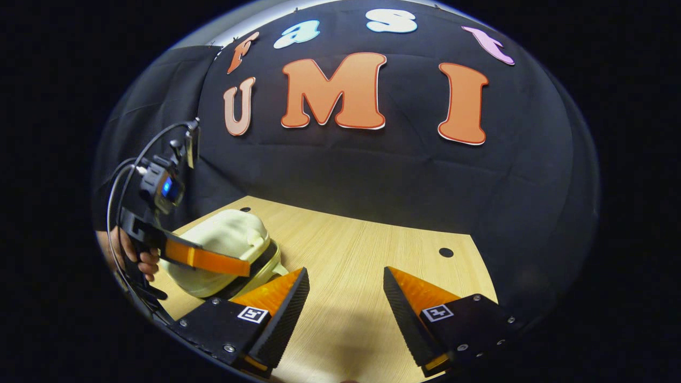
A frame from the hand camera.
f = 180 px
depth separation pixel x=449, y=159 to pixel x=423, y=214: 4.7 inches
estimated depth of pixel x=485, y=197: 16.8 inches
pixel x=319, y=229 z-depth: 23.5 inches
